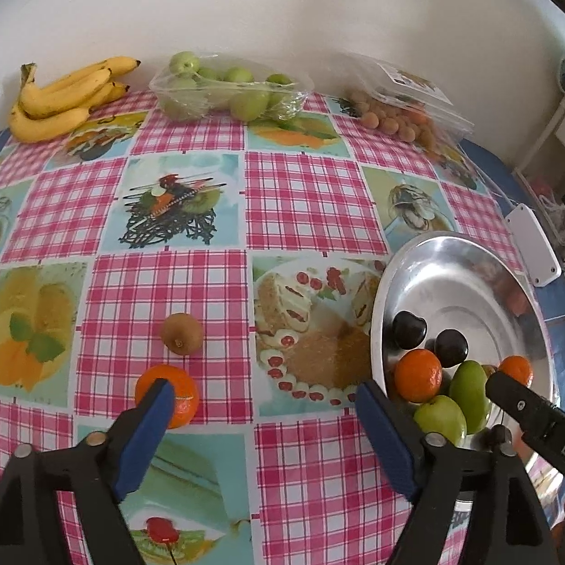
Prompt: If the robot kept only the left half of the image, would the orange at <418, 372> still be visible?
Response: No.

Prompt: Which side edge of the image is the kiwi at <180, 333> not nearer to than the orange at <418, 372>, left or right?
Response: Right.

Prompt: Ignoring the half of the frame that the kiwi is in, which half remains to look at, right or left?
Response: Right.

